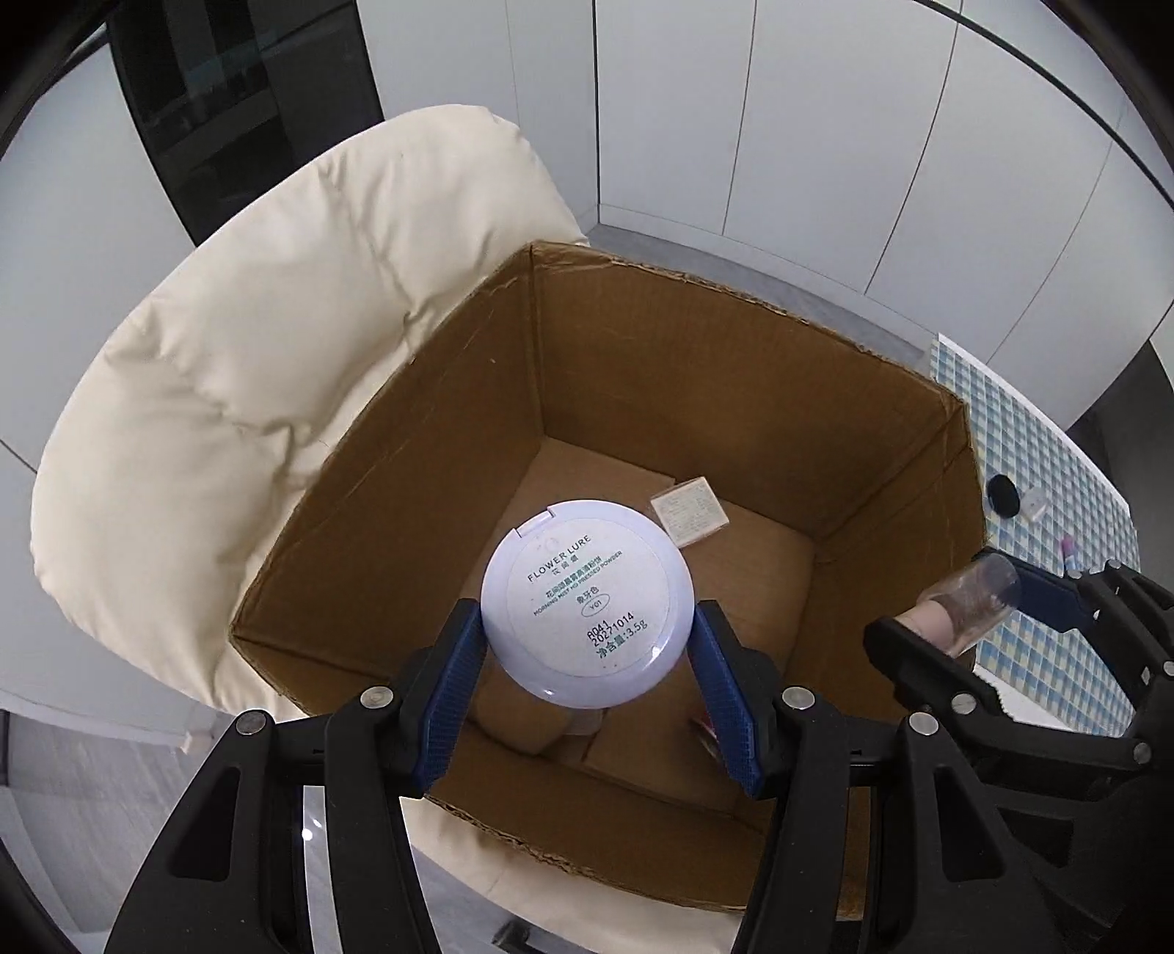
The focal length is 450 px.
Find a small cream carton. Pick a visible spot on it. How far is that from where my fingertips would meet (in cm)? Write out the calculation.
Where the fingertips would meet: at (584, 616), depth ≈ 13.1 cm
Small cream carton: at (690, 511), depth ≈ 33.6 cm
Forward = object depth − fingertip depth = 33.6 − 13.1 = 20.5 cm
Right of the fingertips ≈ 8.0 cm
Down from the fingertips ≈ -2.6 cm
Distance = √(forward² + right² + down²) = √(20.5² + 8.0² + (-2.6)²) = 22.2 cm
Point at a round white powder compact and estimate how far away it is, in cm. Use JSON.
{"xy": [588, 588], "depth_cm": 11.3}
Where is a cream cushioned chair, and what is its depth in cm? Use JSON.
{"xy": [257, 353], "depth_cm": 22.3}
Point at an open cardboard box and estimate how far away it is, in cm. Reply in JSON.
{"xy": [734, 353], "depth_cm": 26.0}
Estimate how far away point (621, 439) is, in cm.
38.9
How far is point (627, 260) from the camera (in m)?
0.238
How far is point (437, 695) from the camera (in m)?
0.079
